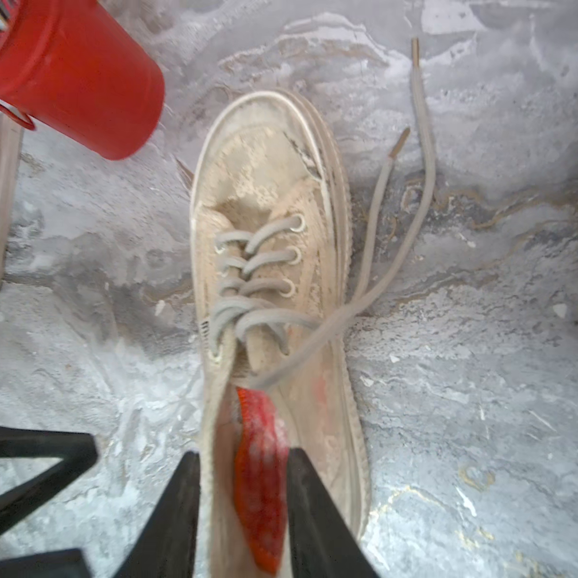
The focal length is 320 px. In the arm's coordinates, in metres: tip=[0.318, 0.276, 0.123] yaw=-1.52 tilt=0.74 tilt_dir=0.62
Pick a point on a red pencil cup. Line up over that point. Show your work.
Red pencil cup: at (67, 67)
Where the gripper would land: (247, 469)
Gap right in the picture: about -0.146 m
Gap up in the picture: about 0.197 m
Picture right, in the arm's axes = (cos(yaw), sin(yaw)) = (cos(-1.52), sin(-1.52)) = (0.051, -0.999)
Picture up, in the arm's axes = (-sin(yaw), cos(yaw)) = (0.999, 0.051)
Move = gap right * picture right + gap up * picture up = -0.146 * (0.051, -0.999) + 0.197 * (0.999, 0.051) = (0.189, 0.156) m
New position = tip + move = (0.318, 0.276) + (0.189, 0.156) = (0.507, 0.432) m
Length of the move = sqrt(0.189^2 + 0.156^2) = 0.245 m
Lined up to begin with (within 0.02 m)? 0.245 >= 0.02, so no
